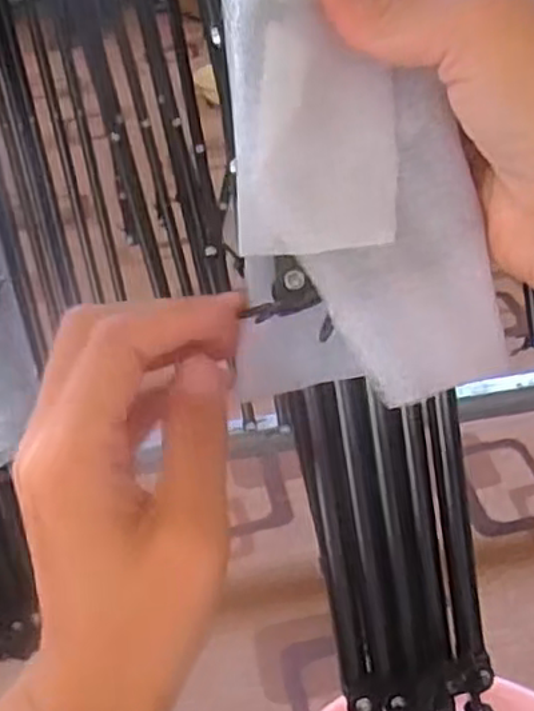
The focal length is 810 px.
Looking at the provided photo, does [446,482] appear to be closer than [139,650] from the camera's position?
No

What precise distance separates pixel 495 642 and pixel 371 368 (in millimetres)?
970

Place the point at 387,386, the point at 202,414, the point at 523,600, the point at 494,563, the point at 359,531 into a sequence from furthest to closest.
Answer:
the point at 494,563 > the point at 523,600 > the point at 359,531 > the point at 202,414 > the point at 387,386

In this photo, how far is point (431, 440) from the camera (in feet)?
0.872

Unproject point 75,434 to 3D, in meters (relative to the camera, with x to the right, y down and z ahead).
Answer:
(-0.049, 0.020, 0.207)

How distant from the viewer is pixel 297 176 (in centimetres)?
22.7

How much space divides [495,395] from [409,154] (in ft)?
0.737

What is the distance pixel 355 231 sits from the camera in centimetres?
22.0

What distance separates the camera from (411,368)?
0.206m

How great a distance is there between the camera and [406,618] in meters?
0.274

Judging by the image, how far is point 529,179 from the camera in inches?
7.80

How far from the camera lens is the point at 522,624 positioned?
3.445 feet

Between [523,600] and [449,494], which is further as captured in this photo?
[523,600]

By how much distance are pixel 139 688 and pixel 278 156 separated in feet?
0.494

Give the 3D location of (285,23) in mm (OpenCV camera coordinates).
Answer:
(5, -91, 231)

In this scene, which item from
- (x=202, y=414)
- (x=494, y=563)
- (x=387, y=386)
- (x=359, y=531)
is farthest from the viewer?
(x=494, y=563)

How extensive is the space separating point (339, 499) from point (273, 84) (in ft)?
0.425

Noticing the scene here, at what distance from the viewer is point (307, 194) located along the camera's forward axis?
0.225 m

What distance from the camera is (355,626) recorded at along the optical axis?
27.4cm

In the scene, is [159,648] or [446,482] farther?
[446,482]

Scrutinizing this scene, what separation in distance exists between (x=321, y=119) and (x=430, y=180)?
0.114 ft

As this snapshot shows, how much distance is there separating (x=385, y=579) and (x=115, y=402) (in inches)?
4.66

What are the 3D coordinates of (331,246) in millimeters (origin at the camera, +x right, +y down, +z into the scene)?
(17, -29, 219)
